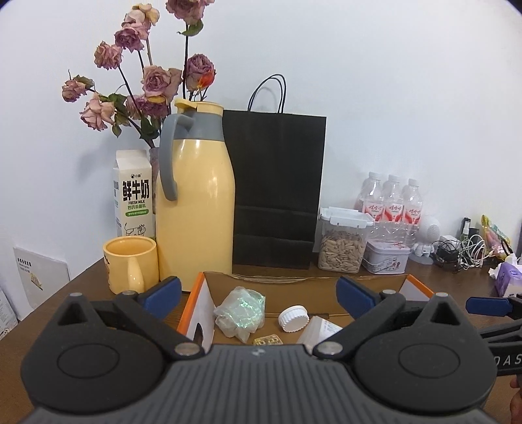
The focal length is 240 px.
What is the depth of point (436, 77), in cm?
50.5
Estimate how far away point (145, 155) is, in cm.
46.3
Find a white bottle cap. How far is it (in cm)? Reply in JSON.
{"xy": [294, 318], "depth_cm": 29.3}
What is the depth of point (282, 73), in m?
0.534
